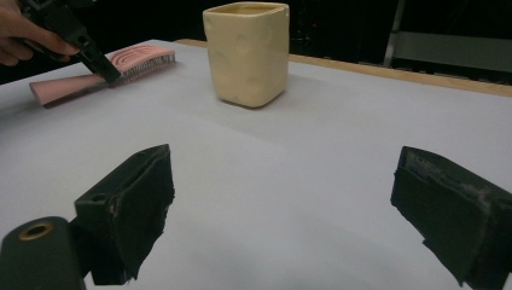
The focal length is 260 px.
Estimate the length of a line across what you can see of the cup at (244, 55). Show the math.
Physical size ≈ 9.9 cm
Edges: (208, 55), (288, 55)
Size in the image = 288 - 208 = 80 px
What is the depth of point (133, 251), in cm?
6.8
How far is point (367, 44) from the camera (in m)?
1.575
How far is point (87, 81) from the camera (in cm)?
38.5
